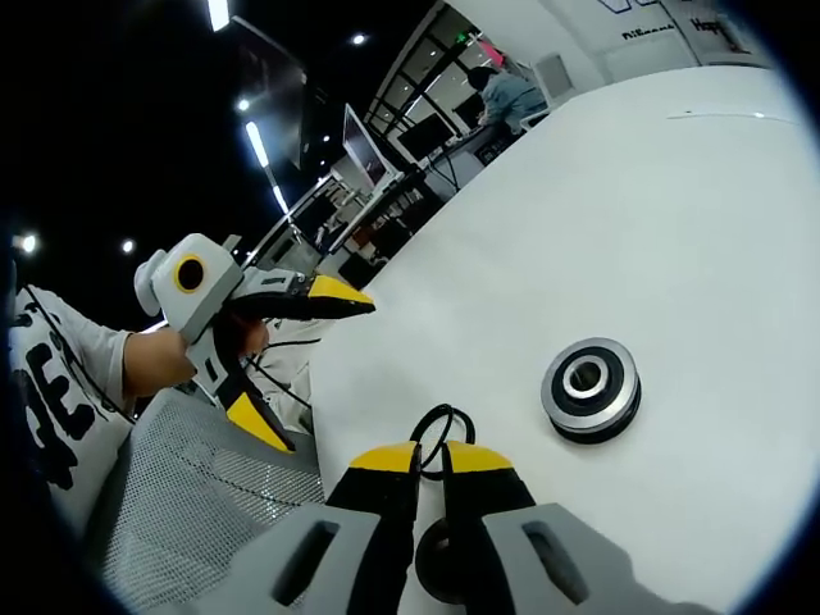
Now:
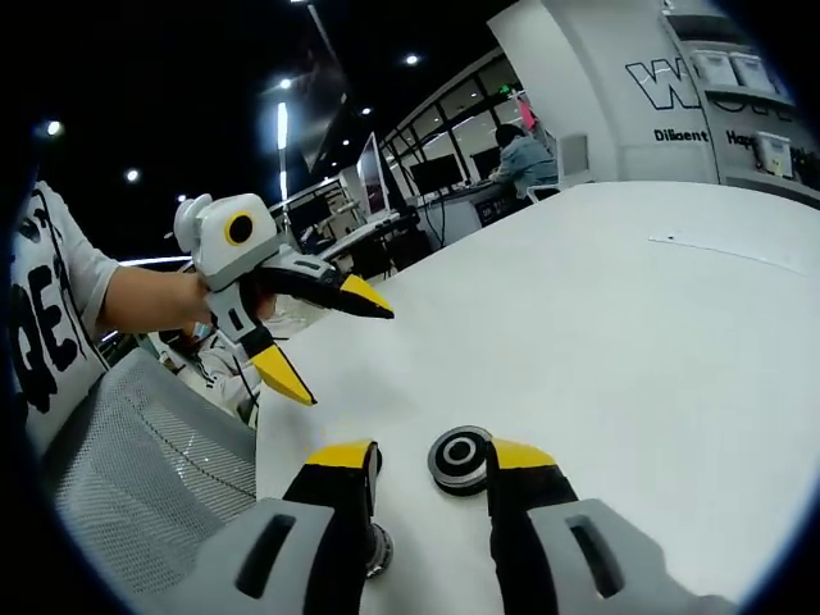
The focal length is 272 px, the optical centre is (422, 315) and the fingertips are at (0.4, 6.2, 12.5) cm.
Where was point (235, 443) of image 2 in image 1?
[294, 459]
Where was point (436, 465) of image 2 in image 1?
[558, 407]
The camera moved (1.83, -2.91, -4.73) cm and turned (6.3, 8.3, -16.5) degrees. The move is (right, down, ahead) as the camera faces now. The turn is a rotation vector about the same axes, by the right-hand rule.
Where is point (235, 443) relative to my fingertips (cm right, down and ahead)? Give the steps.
In image 1: (294, 459)
Lens distortion: too large to triangulate
Estimated depth ≈ 23.7 cm
Right of the camera ≈ -22.1 cm
Down from the camera ≈ 15.1 cm
Offset = (right, down, depth) − fingertips = (-22.1, 15.1, 23.7) − (0.4, 6.2, 12.5) = (-22.5, 8.9, 11.2) cm
Would the fingertips close on that exact spot? no
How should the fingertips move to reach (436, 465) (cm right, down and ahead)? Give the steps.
In image 1: (558, 407)
Lens distortion: too large to triangulate
Estimated depth ≈ 14.1 cm
Right of the camera ≈ 0.8 cm
Down from the camera ≈ 8.7 cm
Offset = (right, down, depth) − fingertips = (0.8, 8.7, 14.1) − (0.4, 6.2, 12.5) = (0.4, 2.5, 1.6) cm
Would the fingertips close on that exact spot? no
